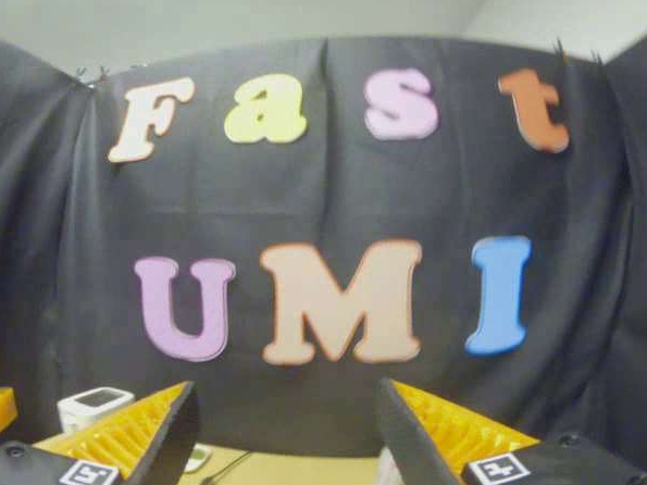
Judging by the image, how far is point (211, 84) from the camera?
95.6cm

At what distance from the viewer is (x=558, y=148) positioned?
2.754 ft

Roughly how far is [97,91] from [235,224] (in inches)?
34.47

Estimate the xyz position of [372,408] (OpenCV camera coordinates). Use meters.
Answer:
(0.134, 0.474, 0.790)

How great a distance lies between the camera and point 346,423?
79.0 centimetres

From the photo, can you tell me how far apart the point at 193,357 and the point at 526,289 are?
0.900 metres

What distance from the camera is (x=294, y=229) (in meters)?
0.869

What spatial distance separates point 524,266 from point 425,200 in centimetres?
33.1

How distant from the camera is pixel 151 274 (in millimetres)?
878

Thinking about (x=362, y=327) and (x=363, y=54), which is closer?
(x=362, y=327)

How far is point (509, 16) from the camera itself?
1.437 m

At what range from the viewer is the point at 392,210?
850 mm

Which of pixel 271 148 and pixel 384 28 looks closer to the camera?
pixel 271 148

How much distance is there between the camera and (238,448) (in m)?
0.798

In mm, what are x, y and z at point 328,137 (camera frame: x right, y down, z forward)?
(19, -319, 898)

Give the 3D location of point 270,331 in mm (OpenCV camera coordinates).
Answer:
(-129, 250, 832)

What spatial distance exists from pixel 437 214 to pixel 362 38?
2.223ft

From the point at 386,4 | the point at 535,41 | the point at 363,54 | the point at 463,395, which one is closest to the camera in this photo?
the point at 463,395

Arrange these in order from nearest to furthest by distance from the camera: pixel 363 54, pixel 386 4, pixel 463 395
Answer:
pixel 463 395 → pixel 363 54 → pixel 386 4

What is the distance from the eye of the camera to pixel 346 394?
79.8cm

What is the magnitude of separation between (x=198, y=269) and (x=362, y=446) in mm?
698

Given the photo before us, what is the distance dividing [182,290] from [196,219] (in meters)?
0.224

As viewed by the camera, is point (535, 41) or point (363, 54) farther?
point (535, 41)
